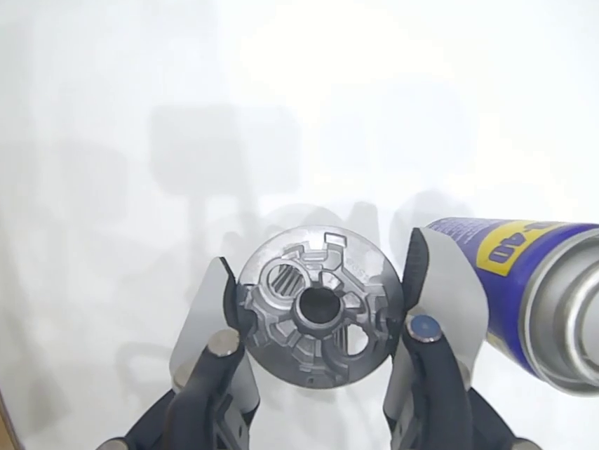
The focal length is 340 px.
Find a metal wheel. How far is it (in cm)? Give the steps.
Position in the image: (314, 319)
Edges: (320, 226), (320, 387)
Size in the image = 387 − 226 = 161 px
True size ≈ 5.1 cm
Distance = focal length × true size ÷ size in the image = 340 × 5.1 ÷ 161 = 10.8 cm
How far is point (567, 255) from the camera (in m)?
0.09
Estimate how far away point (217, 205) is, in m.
0.17
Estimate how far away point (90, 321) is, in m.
0.17
